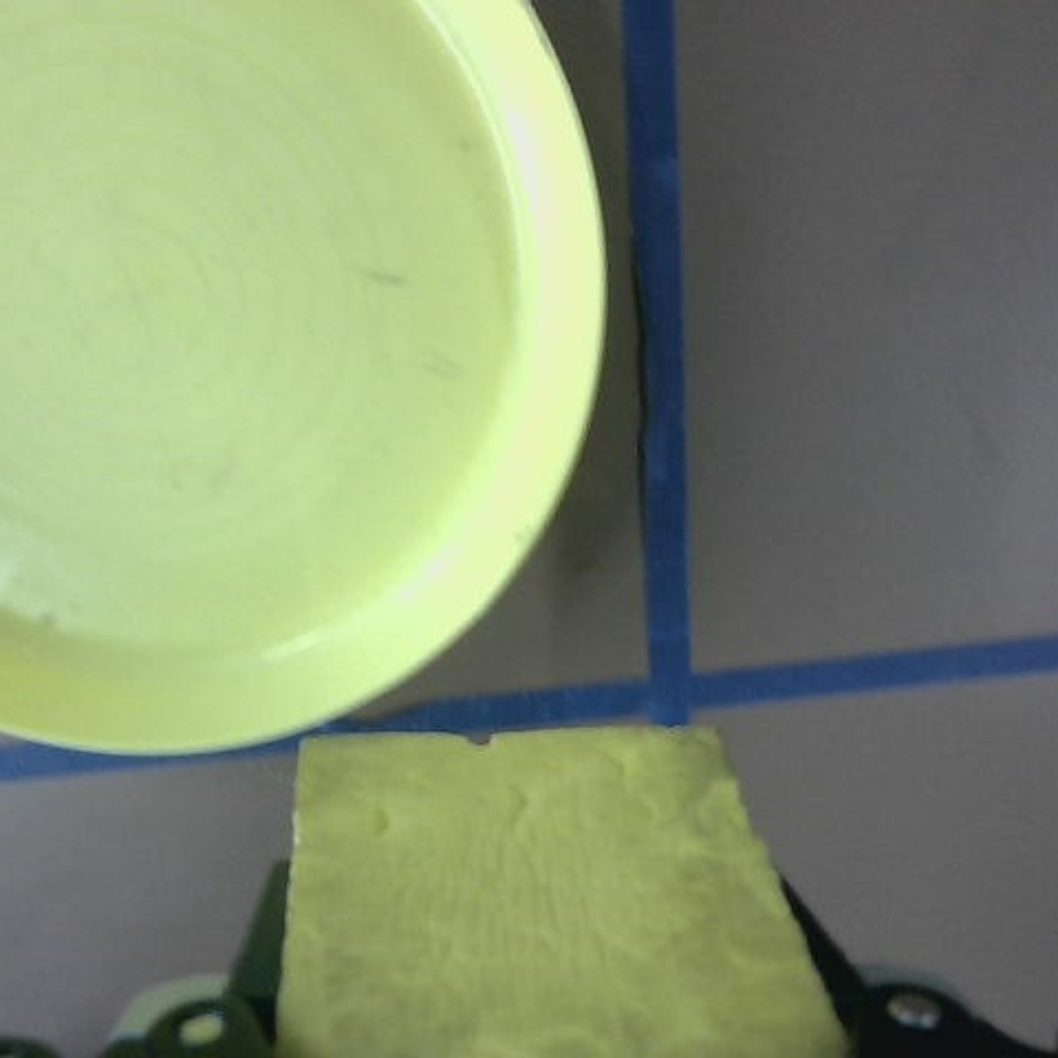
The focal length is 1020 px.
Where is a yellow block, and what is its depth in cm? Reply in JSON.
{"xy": [532, 893], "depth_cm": 12.9}
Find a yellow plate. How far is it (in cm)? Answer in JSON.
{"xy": [168, 325], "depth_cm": 20.9}
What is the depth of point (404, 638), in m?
0.220
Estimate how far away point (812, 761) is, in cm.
25.7
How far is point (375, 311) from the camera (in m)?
0.210
